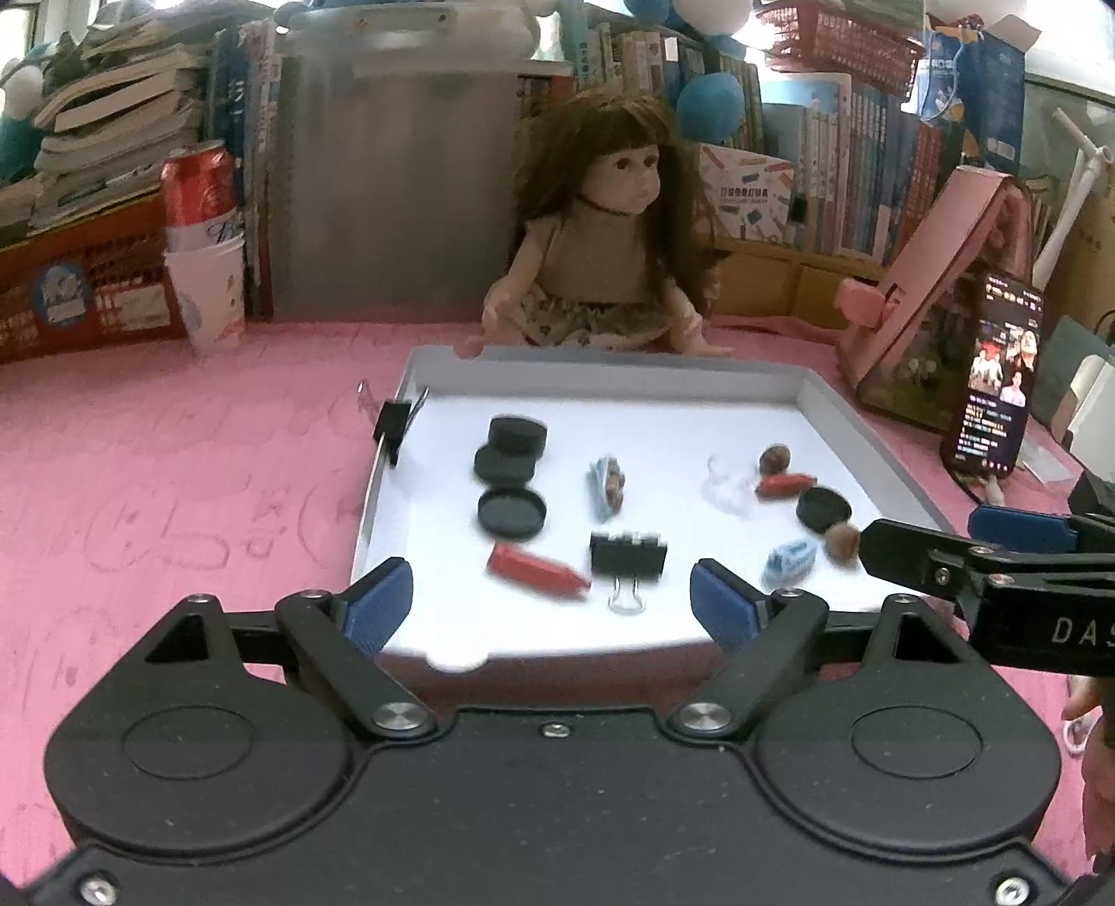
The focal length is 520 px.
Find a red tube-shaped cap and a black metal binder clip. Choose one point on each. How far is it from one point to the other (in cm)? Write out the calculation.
Red tube-shaped cap: pixel (536, 569), depth ≈ 22.0 cm
Black metal binder clip: pixel (626, 557), depth ≈ 23.0 cm
Gap in the image plane ≈ 4.0 cm
Depth gap = 23.0 − 22.0 = 1.0 cm
Straight-line distance = √(gap in the image plane² + depth gap²) = √(4.0² + 1.0²) = 4.1 cm
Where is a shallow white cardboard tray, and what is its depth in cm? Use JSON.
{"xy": [812, 389], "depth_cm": 37.2}
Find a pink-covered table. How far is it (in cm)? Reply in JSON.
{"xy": [175, 488], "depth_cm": 24.5}
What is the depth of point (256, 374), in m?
0.359
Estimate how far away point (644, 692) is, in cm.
18.4
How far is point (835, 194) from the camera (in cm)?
49.7
